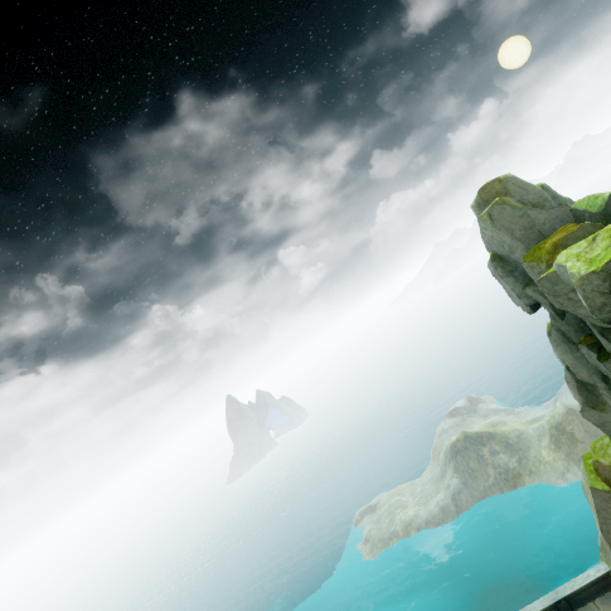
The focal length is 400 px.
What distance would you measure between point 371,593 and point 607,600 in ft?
140

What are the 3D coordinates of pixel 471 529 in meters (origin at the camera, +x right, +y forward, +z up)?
(21.63, 53.81, -28.87)

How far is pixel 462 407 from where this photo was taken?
249 ft

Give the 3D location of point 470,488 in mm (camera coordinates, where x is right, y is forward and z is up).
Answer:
(22829, 56924, -24973)

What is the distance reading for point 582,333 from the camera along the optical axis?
1766cm

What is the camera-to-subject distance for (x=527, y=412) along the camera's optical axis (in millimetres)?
67679

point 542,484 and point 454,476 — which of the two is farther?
point 454,476

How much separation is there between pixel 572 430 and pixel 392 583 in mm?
30805

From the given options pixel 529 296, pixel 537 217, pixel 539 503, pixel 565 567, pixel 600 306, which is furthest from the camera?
pixel 539 503

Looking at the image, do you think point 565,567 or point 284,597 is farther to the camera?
point 284,597

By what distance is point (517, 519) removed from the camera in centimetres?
5091

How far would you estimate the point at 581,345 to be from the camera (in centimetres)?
1714

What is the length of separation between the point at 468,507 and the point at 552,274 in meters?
52.4

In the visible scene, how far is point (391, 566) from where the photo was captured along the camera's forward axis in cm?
5793

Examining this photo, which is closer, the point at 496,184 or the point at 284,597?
the point at 496,184

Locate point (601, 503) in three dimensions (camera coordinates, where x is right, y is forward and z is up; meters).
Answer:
(14.33, 19.98, -9.48)

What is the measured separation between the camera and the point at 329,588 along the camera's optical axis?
204ft

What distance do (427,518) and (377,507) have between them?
14.2m

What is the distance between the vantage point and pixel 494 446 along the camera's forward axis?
57490 millimetres

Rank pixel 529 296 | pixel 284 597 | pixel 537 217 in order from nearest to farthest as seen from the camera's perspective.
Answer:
pixel 537 217 → pixel 529 296 → pixel 284 597

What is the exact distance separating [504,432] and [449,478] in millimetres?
10473

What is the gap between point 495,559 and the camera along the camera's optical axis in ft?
162

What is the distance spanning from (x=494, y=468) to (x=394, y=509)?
18.3 m
